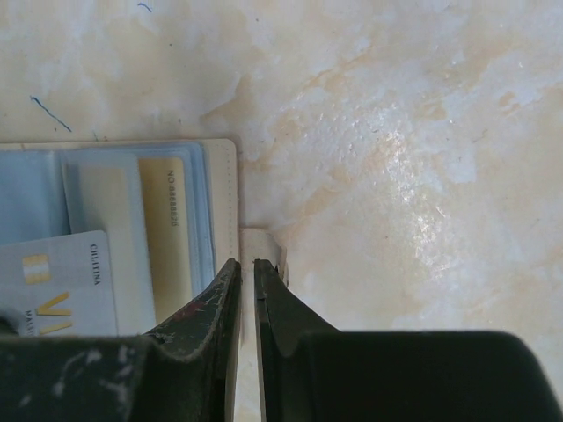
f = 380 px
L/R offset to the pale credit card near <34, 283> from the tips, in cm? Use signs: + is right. -8.2
